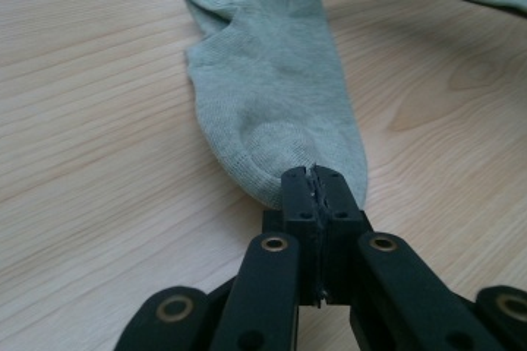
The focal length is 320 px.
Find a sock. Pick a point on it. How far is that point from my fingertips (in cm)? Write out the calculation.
Where the fingertips would meet: pixel (303, 196), depth ≈ 11.4 cm
Sock: pixel (277, 122), depth ≈ 14.2 cm
Forward = object depth − fingertip depth = 14.2 − 11.4 = 2.8 cm
Right of the fingertips ≈ -0.9 cm
Down from the fingertips ≈ -3.1 cm
Distance = √(forward² + right² + down²) = √(2.8² + (-0.9)² + (-3.1)²) = 4.3 cm
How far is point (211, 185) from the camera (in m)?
0.134
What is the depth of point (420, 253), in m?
0.132
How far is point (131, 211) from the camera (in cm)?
12.3
